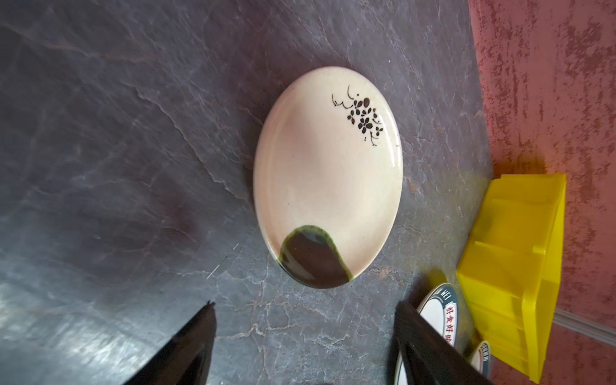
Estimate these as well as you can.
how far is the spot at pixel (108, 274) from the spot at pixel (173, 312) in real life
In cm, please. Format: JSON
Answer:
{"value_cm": 3.7}
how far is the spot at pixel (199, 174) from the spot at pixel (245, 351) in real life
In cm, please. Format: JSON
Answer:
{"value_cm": 11.6}
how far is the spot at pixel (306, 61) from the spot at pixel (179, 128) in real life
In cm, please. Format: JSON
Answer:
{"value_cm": 9.7}
